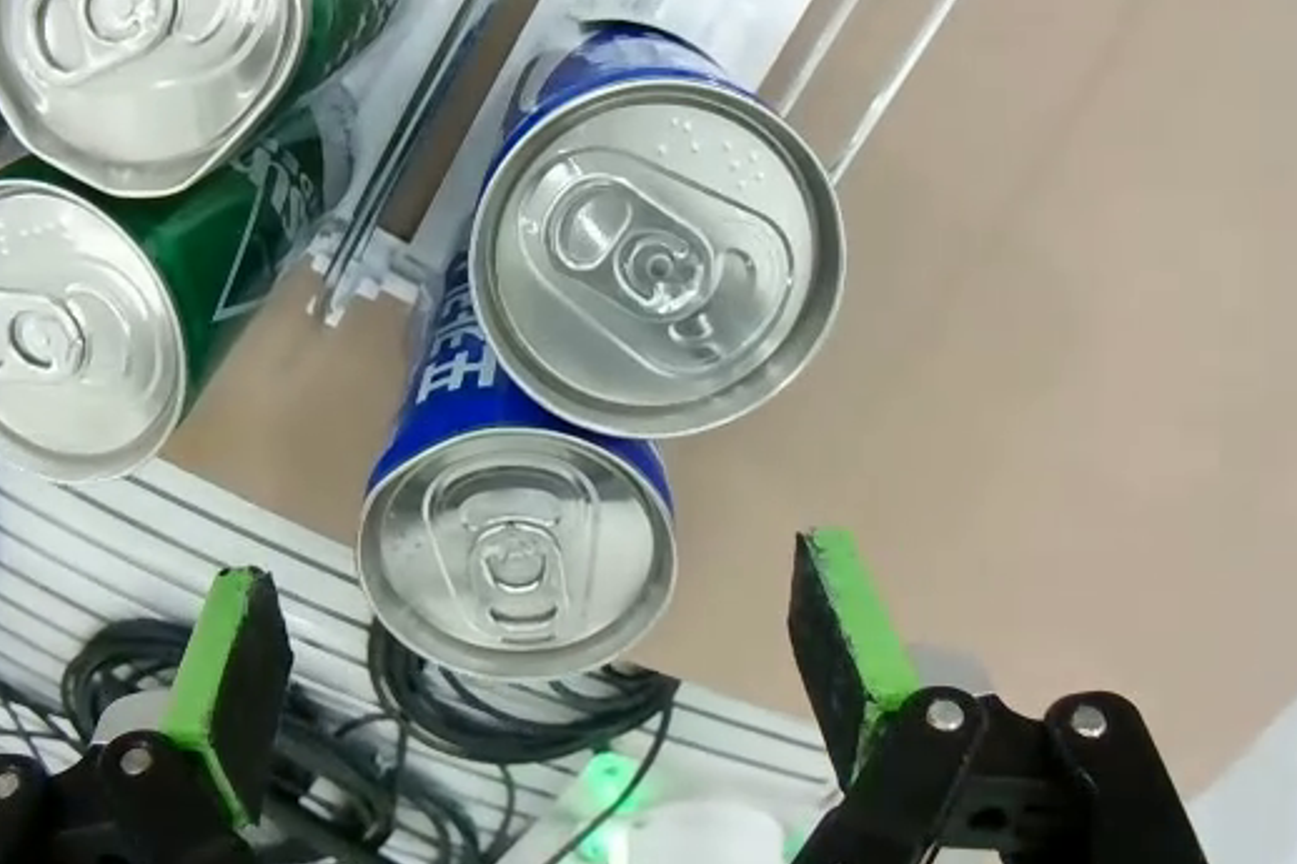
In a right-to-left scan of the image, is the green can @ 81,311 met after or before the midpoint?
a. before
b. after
b.
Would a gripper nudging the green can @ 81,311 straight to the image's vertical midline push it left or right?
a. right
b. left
a.
